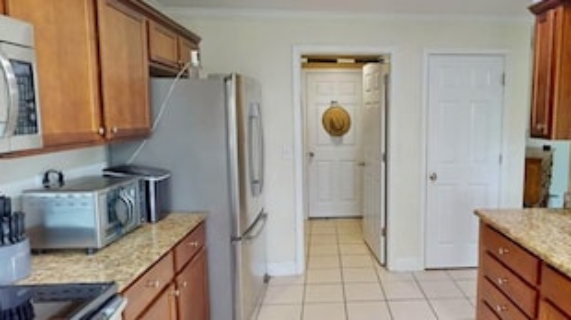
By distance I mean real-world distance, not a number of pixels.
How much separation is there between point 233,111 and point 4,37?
135 cm

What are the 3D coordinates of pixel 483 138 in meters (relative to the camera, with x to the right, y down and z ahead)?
(1.88, -0.20, 3.49)

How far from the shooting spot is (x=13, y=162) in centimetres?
207

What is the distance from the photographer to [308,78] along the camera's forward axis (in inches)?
216

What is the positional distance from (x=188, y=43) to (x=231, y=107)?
3.42 ft

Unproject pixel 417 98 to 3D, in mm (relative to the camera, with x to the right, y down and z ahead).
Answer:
(1240, -565, 3500)

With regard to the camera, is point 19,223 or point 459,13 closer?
point 19,223

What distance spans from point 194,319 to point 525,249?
6.30 ft

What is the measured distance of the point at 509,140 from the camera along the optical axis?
347 cm

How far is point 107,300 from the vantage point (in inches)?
60.8

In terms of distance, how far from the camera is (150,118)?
266cm

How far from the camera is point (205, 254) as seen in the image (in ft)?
9.04

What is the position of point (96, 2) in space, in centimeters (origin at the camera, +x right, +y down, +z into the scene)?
(-86, -75, 208)

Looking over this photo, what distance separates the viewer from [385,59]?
11.8ft

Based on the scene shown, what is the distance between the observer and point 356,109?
547 cm

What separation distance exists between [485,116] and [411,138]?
0.72 m

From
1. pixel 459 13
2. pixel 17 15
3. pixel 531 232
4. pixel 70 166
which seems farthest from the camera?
pixel 459 13

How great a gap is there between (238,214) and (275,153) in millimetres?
1086

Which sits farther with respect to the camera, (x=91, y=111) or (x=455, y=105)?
(x=455, y=105)

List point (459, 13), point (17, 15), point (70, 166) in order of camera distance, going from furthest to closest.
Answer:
point (459, 13) > point (70, 166) > point (17, 15)

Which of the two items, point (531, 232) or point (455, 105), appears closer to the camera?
point (531, 232)

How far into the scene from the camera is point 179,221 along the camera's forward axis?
255 centimetres

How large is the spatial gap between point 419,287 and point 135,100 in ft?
8.63
